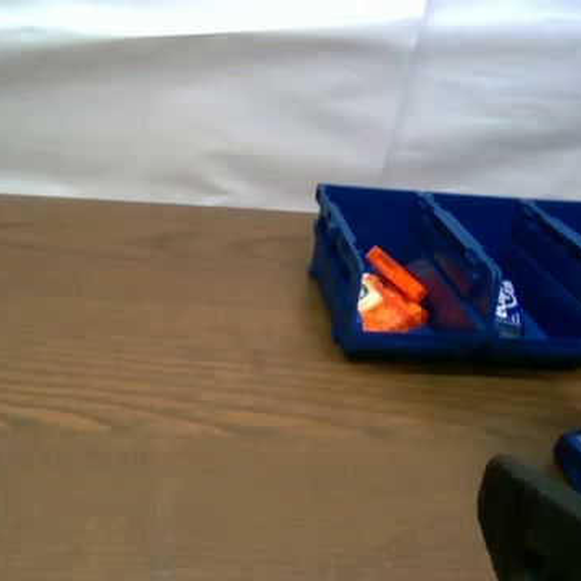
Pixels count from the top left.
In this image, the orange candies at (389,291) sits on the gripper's right.
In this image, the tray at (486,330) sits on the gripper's right.
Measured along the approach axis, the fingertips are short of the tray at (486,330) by 25.2 cm.
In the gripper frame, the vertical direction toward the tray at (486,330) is down.
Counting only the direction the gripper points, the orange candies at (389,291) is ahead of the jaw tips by 31.4 cm.
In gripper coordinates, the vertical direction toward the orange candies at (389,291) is down.
